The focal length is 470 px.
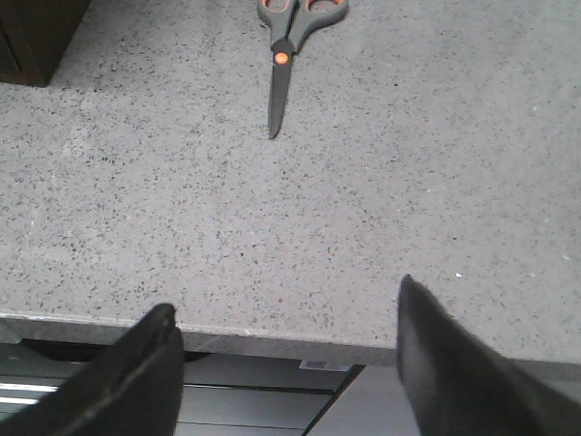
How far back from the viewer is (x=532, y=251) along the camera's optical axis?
12.49 inches

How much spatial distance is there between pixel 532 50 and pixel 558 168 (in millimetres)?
137

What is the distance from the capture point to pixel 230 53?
389 millimetres

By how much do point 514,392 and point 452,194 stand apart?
0.907 feet

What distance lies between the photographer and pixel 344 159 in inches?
13.47

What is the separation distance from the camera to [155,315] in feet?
0.343

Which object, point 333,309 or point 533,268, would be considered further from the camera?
point 533,268

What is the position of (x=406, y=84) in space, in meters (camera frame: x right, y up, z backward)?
(0.096, 0.110, -0.392)

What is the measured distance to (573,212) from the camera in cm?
33.8

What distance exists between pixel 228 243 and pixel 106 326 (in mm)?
83

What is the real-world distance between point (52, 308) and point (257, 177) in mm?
147

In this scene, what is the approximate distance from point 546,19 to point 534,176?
206 mm

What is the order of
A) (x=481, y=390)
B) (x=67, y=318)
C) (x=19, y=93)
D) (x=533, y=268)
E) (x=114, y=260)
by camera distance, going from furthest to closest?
(x=19, y=93), (x=533, y=268), (x=114, y=260), (x=67, y=318), (x=481, y=390)

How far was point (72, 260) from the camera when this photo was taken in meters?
0.279

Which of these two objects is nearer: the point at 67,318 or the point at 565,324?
the point at 67,318

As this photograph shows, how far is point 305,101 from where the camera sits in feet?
1.210

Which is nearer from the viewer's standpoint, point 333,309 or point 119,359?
point 119,359

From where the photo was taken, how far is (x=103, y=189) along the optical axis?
30.6cm

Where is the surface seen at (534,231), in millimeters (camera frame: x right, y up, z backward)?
(164, -9, -326)

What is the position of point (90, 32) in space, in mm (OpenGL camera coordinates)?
(-162, 150, -382)

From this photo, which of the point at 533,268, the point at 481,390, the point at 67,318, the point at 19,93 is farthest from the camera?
the point at 19,93

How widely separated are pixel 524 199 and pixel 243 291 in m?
0.209

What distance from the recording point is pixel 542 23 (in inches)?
18.02
